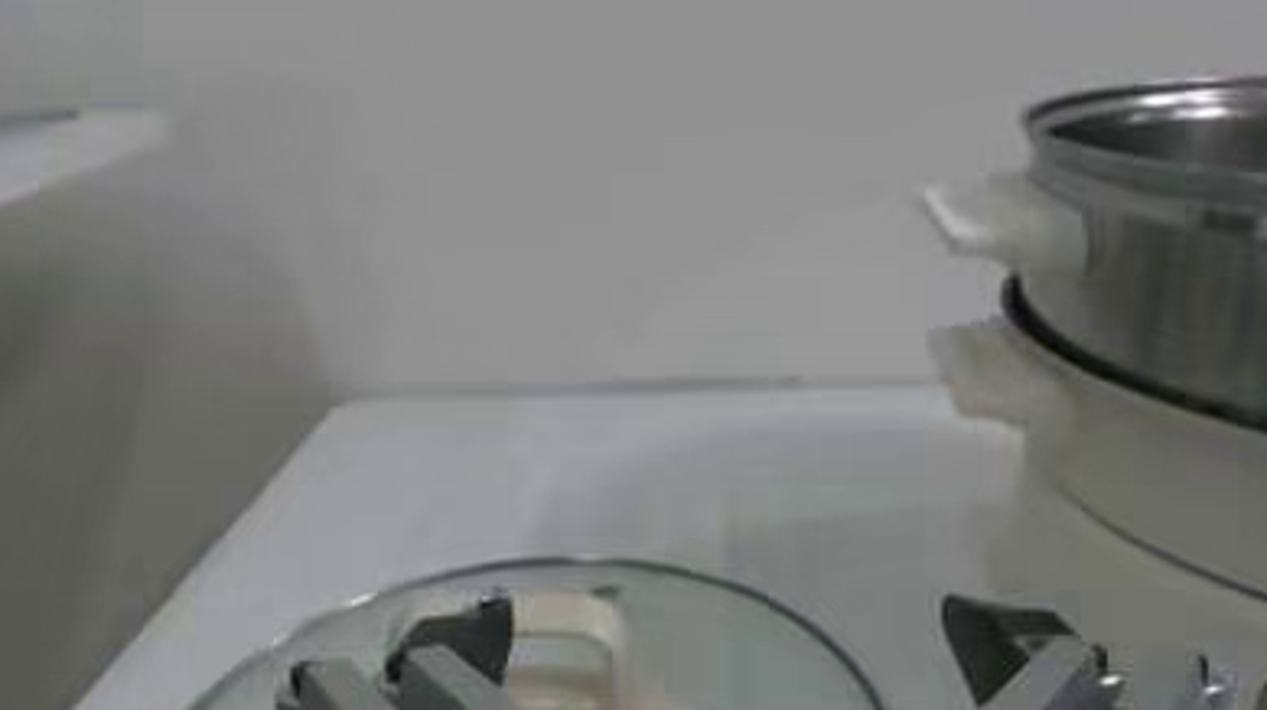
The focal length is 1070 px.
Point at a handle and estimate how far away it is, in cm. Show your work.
Position in the image: (1008, 223)
Endpoints: (933, 223), (1082, 223)
Apparent size = 1082 - 933 = 149 px
Real size: about 5.0 cm
Depth = focal length * real size / apparent size = 1070 * 5.0 / 149 = 35.9 cm
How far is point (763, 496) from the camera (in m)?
0.601
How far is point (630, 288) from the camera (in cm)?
73.0
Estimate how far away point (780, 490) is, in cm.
60.9
